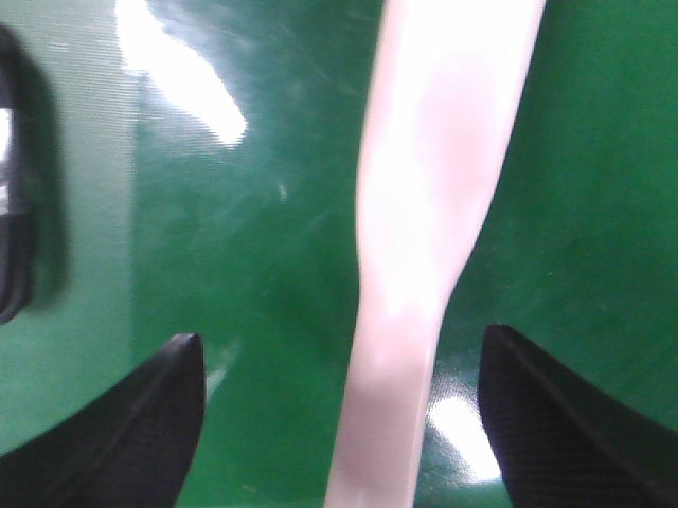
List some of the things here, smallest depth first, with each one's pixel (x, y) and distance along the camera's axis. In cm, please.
1. pink plastic utensil handle: [448, 76], 13.6 cm
2. black plastic object: [14, 222], 18.9 cm

